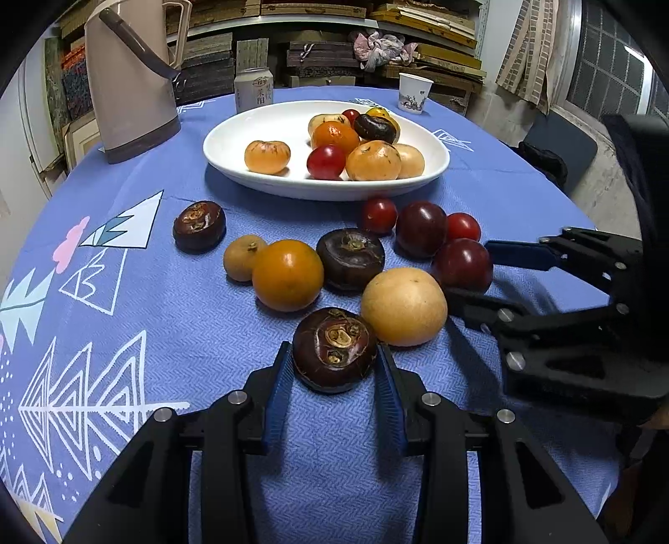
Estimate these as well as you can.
What's the distance from my viewpoint to the surface at (169, 216), in inches? Reply in plain English.
Depth: 7.4in.
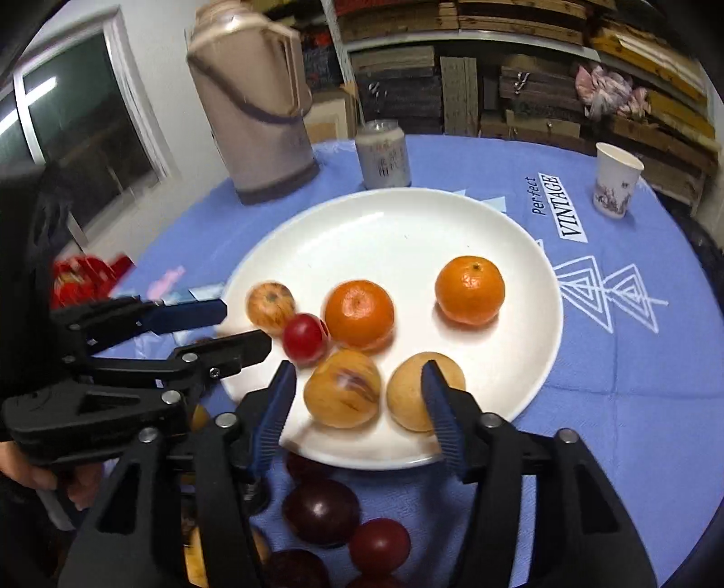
What's the distance from my viewpoint to the surface at (312, 509), in inches? Reply in plain English.
Depth: 4.0in.
